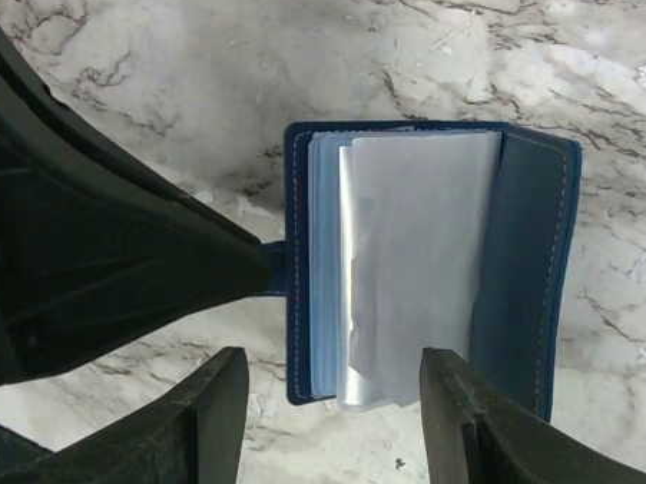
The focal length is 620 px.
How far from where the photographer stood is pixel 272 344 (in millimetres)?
278

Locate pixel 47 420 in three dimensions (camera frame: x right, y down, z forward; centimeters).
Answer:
(-14.7, 9.6, 33.5)

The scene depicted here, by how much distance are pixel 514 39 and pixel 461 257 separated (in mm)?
78

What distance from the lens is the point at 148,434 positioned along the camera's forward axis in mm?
91

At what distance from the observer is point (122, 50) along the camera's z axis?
267 mm

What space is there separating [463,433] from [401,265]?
0.123m

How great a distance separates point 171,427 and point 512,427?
0.052 metres

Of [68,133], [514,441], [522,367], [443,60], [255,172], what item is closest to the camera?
[514,441]

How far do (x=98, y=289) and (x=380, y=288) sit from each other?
0.090 m

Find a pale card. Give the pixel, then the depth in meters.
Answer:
[418, 265], 0.216 meters

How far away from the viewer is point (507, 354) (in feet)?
0.674

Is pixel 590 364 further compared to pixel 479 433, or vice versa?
pixel 590 364

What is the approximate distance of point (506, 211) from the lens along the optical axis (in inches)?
8.21

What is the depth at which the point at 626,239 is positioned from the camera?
219mm

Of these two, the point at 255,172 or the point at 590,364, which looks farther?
the point at 255,172

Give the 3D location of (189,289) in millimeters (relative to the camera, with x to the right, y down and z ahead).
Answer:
(-41, 15, 194)

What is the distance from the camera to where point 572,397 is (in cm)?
23.9

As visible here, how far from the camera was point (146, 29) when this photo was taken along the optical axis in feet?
0.854
